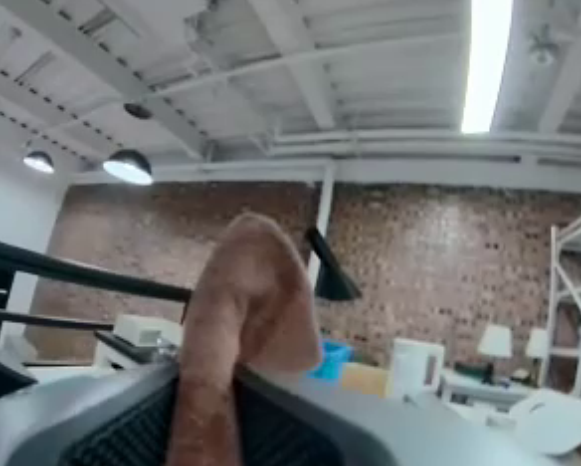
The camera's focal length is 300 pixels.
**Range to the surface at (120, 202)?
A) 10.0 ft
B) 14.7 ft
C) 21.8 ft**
B)

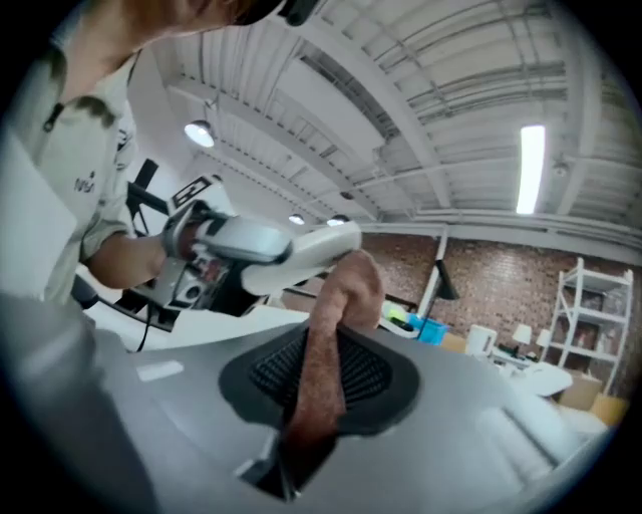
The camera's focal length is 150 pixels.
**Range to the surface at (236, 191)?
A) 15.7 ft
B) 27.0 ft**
A)

